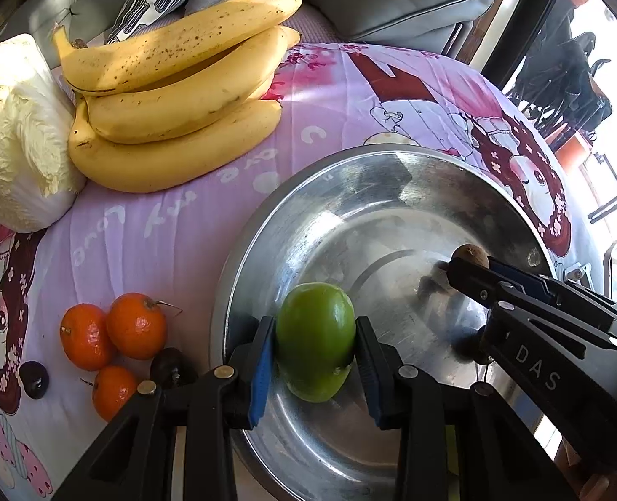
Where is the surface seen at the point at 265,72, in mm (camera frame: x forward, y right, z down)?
(149, -30, -126)

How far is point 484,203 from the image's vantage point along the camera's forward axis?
15.4cm

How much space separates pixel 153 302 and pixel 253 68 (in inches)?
6.34

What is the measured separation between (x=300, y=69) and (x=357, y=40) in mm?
150

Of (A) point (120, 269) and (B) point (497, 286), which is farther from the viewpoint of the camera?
(A) point (120, 269)

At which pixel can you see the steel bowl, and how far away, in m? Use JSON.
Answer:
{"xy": [297, 238], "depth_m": 0.140}

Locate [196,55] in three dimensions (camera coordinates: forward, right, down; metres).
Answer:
(0.119, -0.072, -0.125)

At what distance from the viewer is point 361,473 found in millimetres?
104

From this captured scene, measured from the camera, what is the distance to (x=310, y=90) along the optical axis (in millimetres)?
213

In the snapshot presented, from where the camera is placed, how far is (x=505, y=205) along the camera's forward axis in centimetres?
14.6

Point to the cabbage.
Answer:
[18,137]

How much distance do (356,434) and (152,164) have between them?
20.9cm

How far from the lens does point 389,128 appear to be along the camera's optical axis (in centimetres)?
19.9

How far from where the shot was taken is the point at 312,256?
148mm

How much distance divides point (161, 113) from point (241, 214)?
85 millimetres

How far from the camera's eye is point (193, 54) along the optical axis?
11.6 centimetres

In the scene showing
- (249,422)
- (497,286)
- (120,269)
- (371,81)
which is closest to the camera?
(249,422)

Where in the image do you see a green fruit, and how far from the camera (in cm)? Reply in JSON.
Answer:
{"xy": [316, 339], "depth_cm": 9.7}

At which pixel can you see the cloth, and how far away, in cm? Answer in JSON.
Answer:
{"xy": [179, 229], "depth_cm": 15.1}

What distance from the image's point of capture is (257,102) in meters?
0.173

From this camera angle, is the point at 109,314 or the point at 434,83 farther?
the point at 434,83
